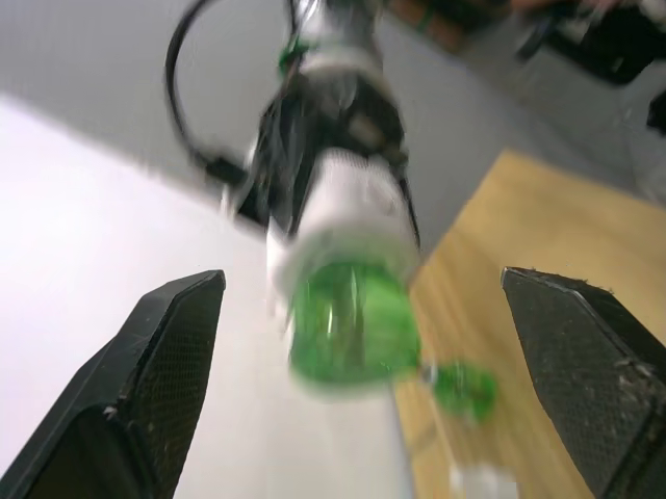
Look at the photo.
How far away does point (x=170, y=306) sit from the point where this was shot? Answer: Looks like 7.4 cm.
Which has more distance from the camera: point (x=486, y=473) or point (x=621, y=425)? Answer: I'd go with point (x=486, y=473).
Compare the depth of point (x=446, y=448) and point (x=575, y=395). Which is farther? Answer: I'd go with point (x=446, y=448).
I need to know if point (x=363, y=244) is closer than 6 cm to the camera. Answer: No.
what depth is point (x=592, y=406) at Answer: Point (x=592, y=406) sits about 6.9 cm away.
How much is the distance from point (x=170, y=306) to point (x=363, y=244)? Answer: Straight line: 6.4 cm.
